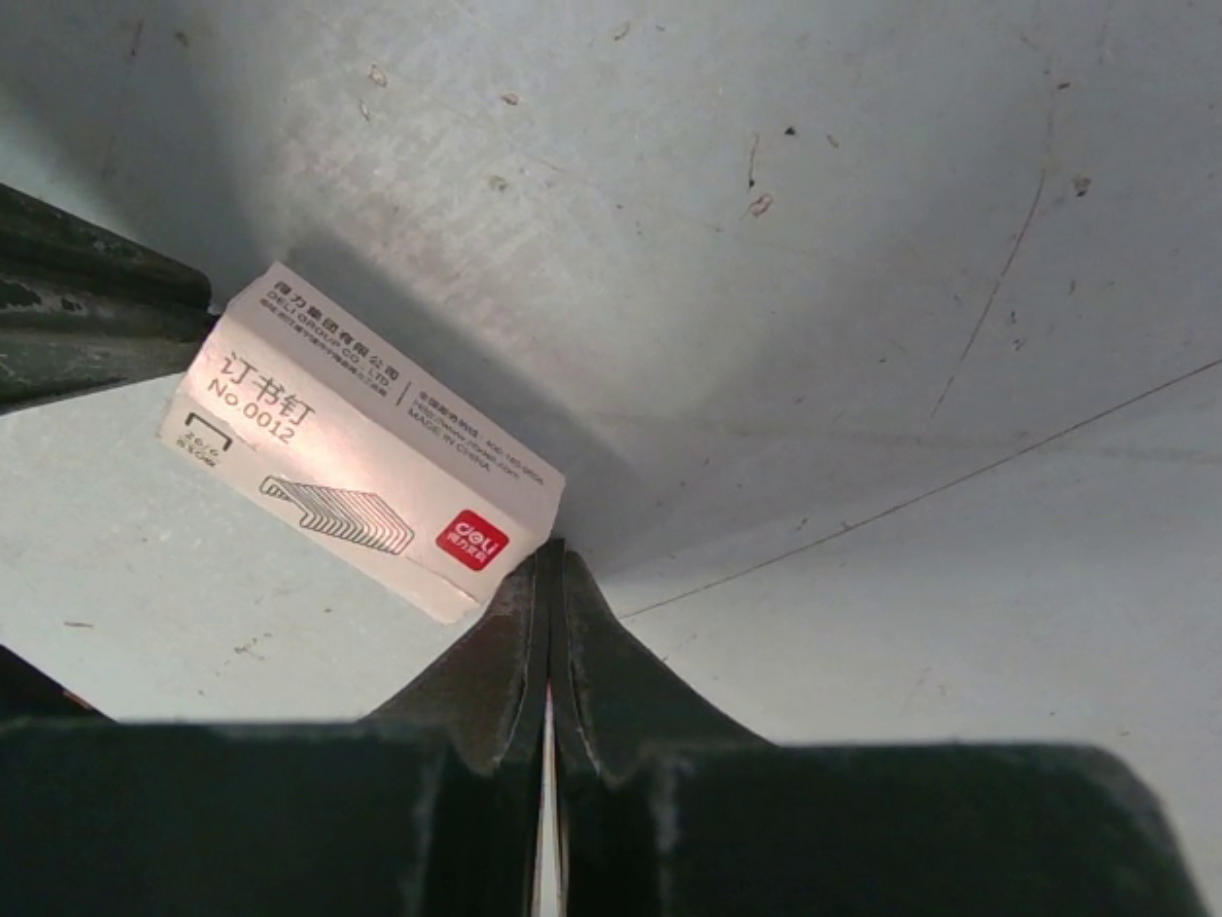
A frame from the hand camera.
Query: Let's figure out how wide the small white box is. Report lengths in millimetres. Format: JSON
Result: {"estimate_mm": 30}
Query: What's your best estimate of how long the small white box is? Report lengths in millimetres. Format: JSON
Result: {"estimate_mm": 53}
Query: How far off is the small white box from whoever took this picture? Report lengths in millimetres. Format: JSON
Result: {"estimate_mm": 115}
